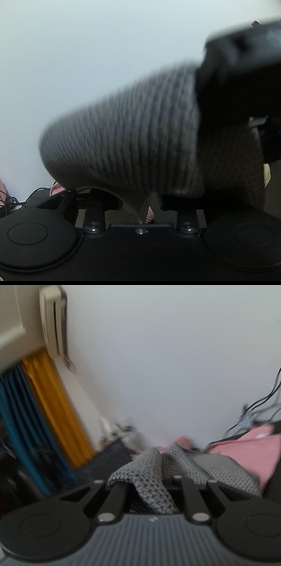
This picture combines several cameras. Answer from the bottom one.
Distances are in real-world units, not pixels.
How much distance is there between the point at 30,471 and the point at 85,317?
4.140ft

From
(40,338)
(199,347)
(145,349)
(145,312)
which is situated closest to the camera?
(199,347)

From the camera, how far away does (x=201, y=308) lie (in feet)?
1.023

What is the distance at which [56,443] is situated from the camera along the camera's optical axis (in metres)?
1.270

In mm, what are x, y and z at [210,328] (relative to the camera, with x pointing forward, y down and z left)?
(333, -257, -173)

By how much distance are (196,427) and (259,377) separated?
12.90 inches

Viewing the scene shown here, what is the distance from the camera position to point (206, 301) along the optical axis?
0.949 feet

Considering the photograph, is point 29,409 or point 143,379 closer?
point 143,379

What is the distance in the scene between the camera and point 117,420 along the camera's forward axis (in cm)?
122.5

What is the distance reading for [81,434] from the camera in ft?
4.635

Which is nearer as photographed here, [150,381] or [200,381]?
[200,381]

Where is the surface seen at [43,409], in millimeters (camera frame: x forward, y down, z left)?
(1350, -167, 941)

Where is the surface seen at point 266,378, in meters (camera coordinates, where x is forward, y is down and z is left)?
(0.283, -0.117, -0.297)

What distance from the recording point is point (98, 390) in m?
1.213

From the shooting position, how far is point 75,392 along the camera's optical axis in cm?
153.5

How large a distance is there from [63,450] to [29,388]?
0.742m

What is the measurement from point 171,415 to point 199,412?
15.7 cm

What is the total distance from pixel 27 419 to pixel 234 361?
155.2cm

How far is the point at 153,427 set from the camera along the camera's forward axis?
86.3cm

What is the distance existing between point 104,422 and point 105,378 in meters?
0.323

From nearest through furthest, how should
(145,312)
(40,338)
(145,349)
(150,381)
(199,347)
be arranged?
(199,347) < (145,312) < (145,349) < (150,381) < (40,338)

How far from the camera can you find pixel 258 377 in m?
0.301

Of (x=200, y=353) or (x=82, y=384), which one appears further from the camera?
(x=82, y=384)
